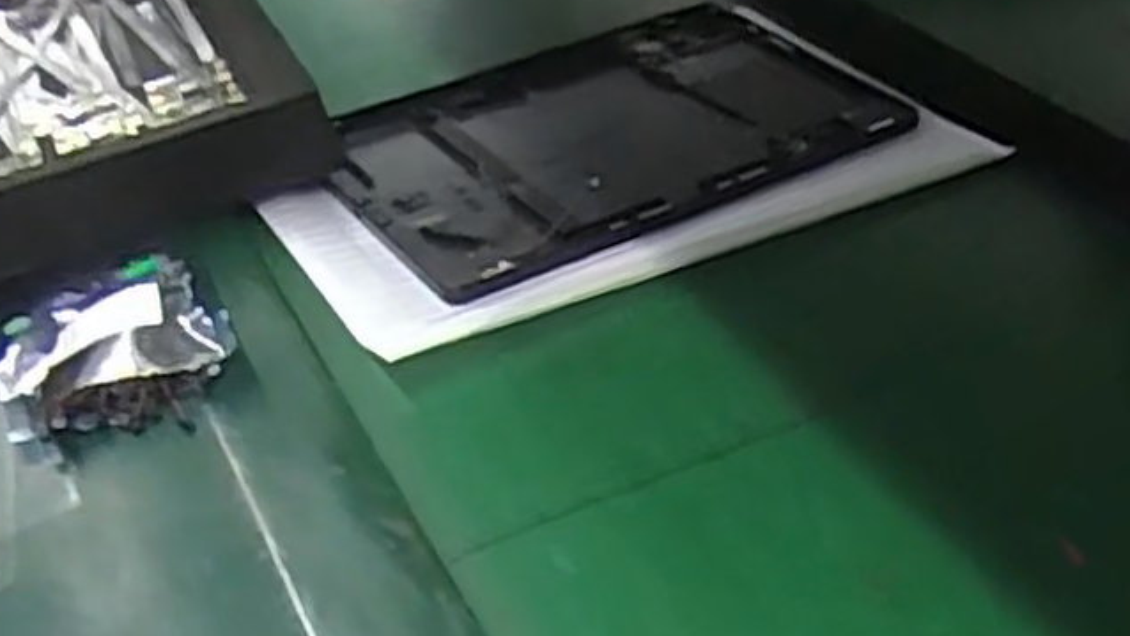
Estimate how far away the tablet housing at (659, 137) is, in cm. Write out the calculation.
Opposite edges: (329, 186), (917, 115)
True size ≈ 26.3 cm
Size in pixels = sqrt((917 - 329)^2 + (186 - 115)^2) = 592 px
Focal length ≈ 1220 px
Distance = focal length * true size / size in pixels = 1220 * 26.3 / 592 = 54.2 cm
